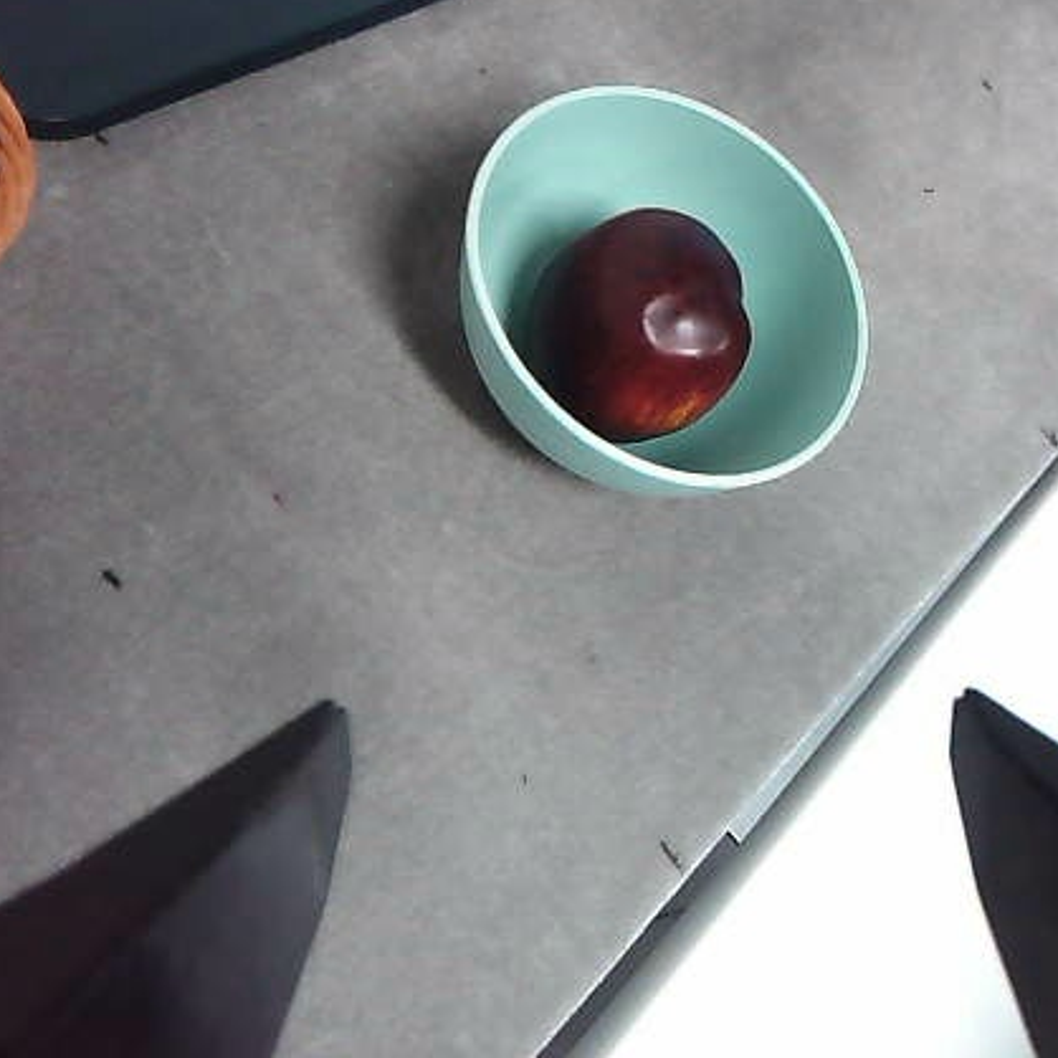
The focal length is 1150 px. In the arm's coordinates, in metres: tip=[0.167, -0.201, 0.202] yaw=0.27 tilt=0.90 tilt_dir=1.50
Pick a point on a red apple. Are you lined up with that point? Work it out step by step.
Red apple: at (639, 317)
Going straight down, the gripper lands at: (361, 900)
Gap right in the picture ≈ 0.046 m
Gap up in the picture ≈ 0.139 m
Picture right, in the arm's axes = (cos(yaw), sin(yaw)) = (cos(0.27), sin(0.27)) = (0.964, 0.267)
Picture up, in the arm's axes = (-sin(yaw), cos(yaw)) = (-0.267, 0.964)
Move = gap right * picture right + gap up * picture up = 0.046 * (0.964, 0.267) + 0.139 * (-0.267, 0.964) = (0.007, 0.146) m
Goal = tip + move = (0.167, -0.201) + (0.007, 0.146) = (0.174, -0.055) m
Distance to move = sqrt(0.007^2 + 0.146^2) = 0.146 m
Lined up (within 0.02 m)? 0.146 >= 0.02, so no
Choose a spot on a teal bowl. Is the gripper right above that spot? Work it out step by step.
Teal bowl: at (598, 153)
Going straight down, the gripper lands at: (361, 900)
Gap right in the picture ≈ 0.039 m
Gap up in the picture ≈ 0.205 m
Picture right, in the arm's axes = (cos(yaw), sin(yaw)) = (cos(0.27), sin(0.27)) = (0.964, 0.267)
Picture up, in the arm's axes = (-sin(yaw), cos(yaw)) = (-0.267, 0.964)
Move = gap right * picture right + gap up * picture up = 0.039 * (0.964, 0.267) + 0.205 * (-0.267, 0.964) = (-0.017, 0.208) m
Goal = tip + move = (0.167, -0.201) + (-0.017, 0.208) = (0.150, 0.007) m
Distance to move = sqrt((-0.017)^2 + 0.208^2) = 0.209 m
Lined up (within 0.02 m)? 0.209 >= 0.02, so no
